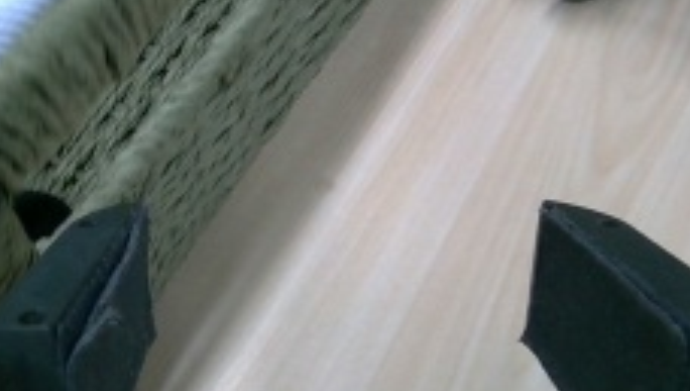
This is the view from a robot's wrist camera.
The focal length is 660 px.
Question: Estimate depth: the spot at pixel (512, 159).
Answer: 23.9 cm

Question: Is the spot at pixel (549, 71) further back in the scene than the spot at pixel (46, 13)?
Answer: yep

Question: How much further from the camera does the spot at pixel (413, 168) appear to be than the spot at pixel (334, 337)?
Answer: 3.2 cm

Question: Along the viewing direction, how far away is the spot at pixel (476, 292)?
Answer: 21.3 cm

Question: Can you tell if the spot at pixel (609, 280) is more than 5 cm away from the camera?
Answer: yep

